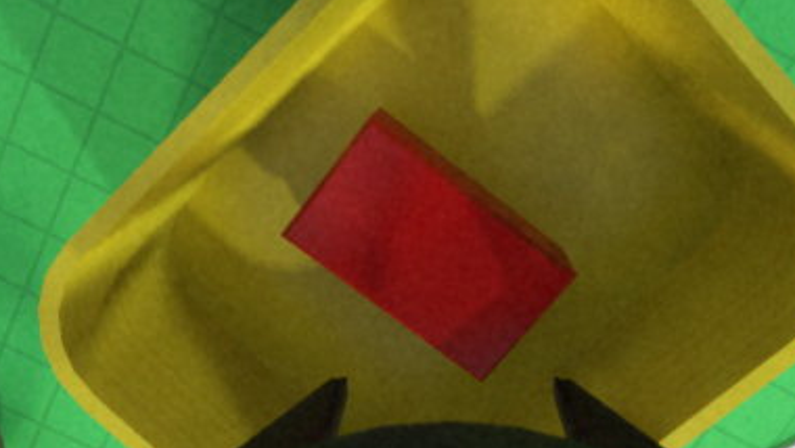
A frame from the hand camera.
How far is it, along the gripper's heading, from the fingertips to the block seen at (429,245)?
1.1 cm more.

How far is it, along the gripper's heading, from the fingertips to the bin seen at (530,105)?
3.4 cm more.

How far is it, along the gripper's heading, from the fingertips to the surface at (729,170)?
3.4 cm more.

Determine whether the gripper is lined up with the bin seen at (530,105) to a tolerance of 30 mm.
No

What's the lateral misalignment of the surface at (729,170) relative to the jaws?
Should be 6.9 cm to the right.

